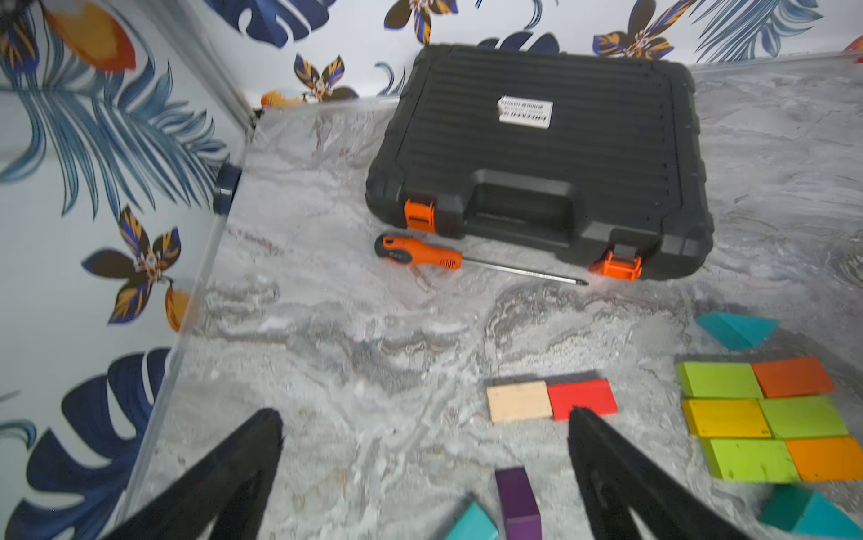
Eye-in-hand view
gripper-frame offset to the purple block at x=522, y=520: 3 inches right, 8 inches down, 3 inches forward
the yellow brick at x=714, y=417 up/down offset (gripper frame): 6 inches down
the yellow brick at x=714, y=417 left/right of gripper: right
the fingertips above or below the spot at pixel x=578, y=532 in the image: above
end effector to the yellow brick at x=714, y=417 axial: 5 inches
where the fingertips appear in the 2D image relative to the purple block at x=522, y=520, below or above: above
